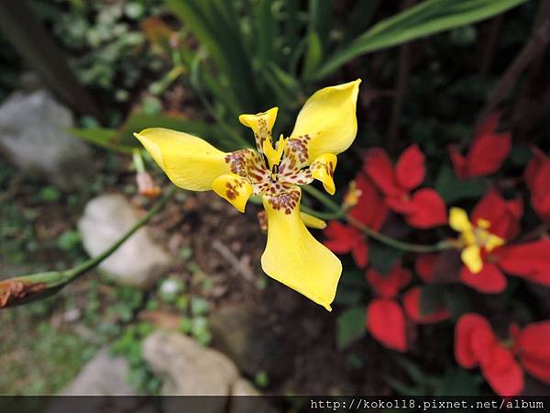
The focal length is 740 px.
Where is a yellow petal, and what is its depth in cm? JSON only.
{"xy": [298, 251], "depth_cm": 23.6}
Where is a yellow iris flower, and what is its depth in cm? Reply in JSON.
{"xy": [274, 180], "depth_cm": 25.8}
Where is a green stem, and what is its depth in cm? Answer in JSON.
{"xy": [368, 229], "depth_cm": 32.1}
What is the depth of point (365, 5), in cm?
37.3
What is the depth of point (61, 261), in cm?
44.0
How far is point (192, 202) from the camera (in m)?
0.453
